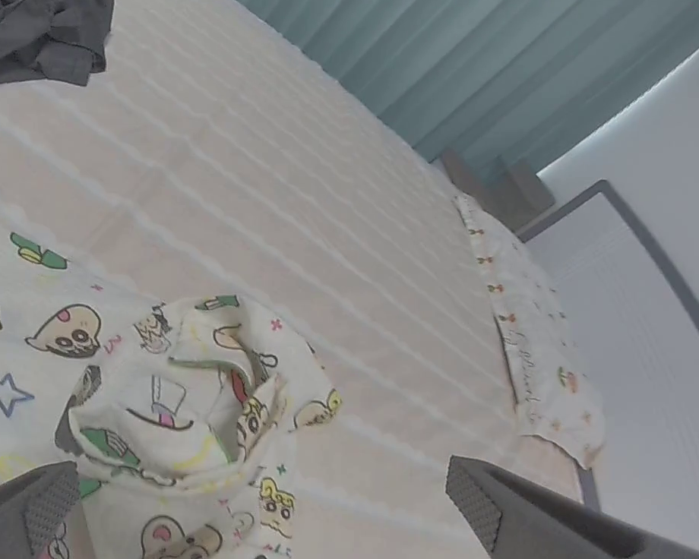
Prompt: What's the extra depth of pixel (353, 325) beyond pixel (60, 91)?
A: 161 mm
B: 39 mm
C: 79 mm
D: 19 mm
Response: A

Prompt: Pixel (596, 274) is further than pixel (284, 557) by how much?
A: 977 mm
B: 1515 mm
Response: A

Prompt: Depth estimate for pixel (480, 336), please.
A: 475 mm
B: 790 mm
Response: B

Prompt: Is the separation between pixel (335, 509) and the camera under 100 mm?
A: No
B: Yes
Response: A

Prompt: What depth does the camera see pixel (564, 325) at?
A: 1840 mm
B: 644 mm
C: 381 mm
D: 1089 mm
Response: D

